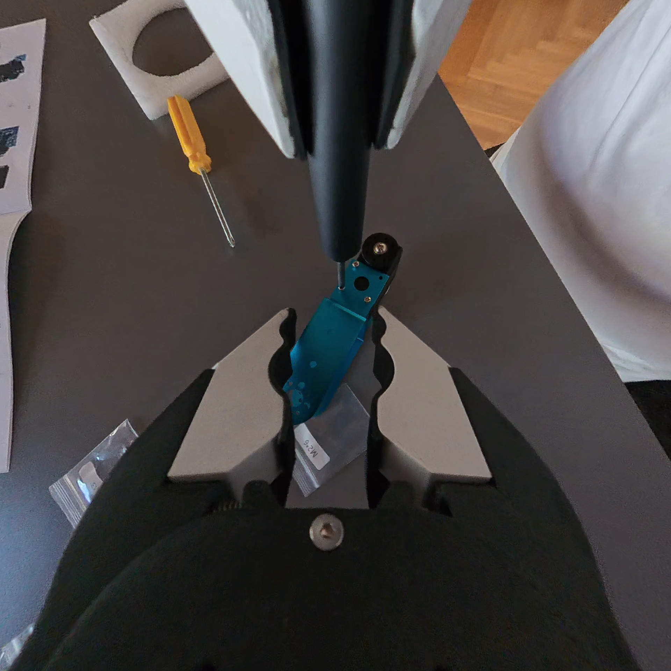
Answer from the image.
(1) Please tell me the depth of the surface at 482,446 as seen from the camera. I need it in inches. A rough figure will do. Format: JSON
Solution: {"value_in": 3}
(2) Depth order question: does the surface at 597,501 come after the surface at 51,466 going away from the camera? Format: JSON
Solution: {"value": false}
(3) At what distance from the camera does the surface at 105,281 appear? I need it in inches. A rough figure will do. Format: JSON
Solution: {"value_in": 9}
